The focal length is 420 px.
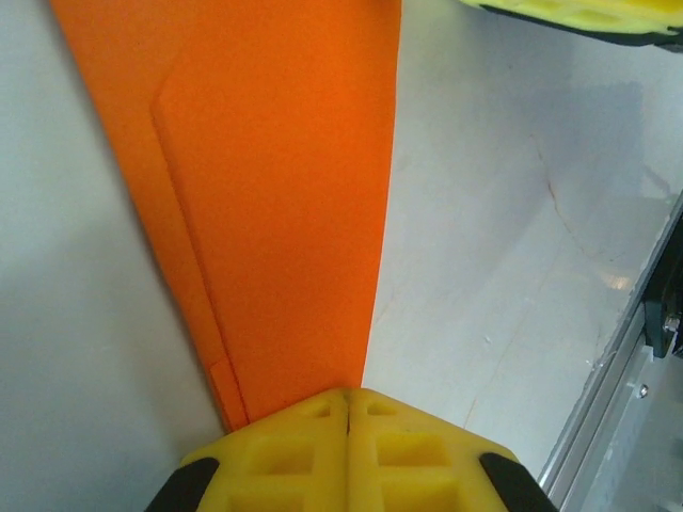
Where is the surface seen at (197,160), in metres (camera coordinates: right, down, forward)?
(-0.021, -0.014, 0.061)

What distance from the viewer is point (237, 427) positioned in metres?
0.07

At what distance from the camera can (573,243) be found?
173mm

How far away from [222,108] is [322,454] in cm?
5.5

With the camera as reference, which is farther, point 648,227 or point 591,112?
point 648,227

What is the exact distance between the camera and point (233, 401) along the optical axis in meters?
0.07

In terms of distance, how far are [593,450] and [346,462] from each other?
252 mm

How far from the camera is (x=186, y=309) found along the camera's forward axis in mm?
65

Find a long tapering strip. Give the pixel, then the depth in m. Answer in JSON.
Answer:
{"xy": [278, 192], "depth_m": 0.071}

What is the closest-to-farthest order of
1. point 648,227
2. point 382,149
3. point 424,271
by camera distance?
1. point 382,149
2. point 424,271
3. point 648,227

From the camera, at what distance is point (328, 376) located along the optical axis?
8.6 cm

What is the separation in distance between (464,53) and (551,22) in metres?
0.02

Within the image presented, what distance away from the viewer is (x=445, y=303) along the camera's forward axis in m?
0.12

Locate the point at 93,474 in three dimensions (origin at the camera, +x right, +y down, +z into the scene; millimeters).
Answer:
(-37, 33, 62)

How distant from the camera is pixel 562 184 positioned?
15.6 centimetres

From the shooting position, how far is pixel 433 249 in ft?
0.36

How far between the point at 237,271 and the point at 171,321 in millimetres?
13
